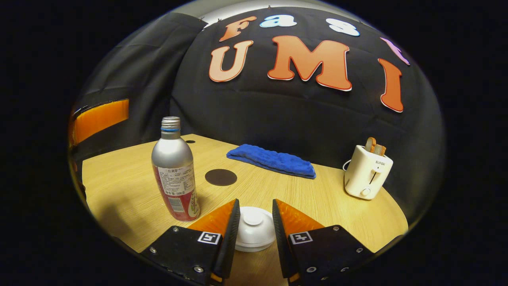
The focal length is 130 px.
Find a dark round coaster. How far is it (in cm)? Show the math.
Position in the image: (221, 177)
Edges: (204, 177), (237, 177)
Size in the image = 237 − 204 = 33 px
Real size ≈ 9.8 cm
Depth = focal length × real size ÷ size in the image = 130 × 9.8 ÷ 33 = 38.6 cm
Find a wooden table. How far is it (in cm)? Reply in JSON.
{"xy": [317, 198], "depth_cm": 30.0}
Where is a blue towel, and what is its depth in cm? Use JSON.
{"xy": [271, 160], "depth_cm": 48.4}
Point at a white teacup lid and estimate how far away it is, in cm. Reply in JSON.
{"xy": [254, 228], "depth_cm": 12.9}
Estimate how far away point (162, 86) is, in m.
0.65
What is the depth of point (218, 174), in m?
0.38
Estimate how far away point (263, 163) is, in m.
0.47
